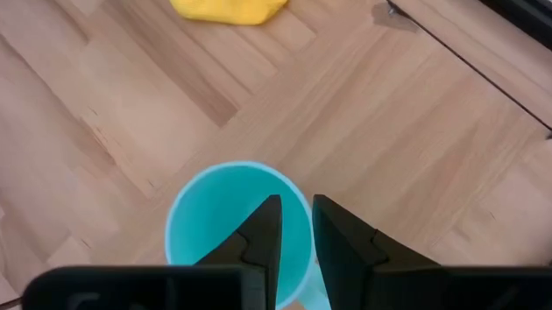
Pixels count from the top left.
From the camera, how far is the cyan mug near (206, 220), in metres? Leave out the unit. 0.20
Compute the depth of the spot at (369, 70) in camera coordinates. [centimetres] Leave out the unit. 26
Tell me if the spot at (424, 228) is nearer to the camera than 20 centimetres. no
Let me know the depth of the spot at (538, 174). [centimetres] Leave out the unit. 27
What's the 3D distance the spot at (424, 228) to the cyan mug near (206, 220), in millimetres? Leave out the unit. 182
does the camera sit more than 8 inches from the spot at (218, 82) yes
